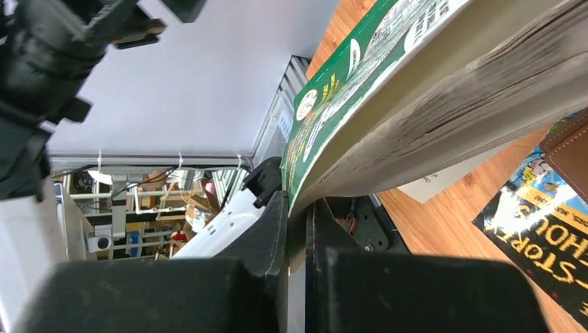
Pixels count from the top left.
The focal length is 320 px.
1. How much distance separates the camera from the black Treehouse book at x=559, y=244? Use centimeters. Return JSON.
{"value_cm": 23.9}
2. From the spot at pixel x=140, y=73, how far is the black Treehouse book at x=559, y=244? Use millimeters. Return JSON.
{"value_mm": 595}
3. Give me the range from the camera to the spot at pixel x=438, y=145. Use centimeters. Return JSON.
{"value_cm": 10.7}
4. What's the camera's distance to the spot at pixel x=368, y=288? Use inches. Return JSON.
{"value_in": 1.3}
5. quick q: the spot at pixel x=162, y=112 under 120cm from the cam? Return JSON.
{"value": true}
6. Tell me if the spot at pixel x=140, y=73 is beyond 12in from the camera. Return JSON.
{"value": true}
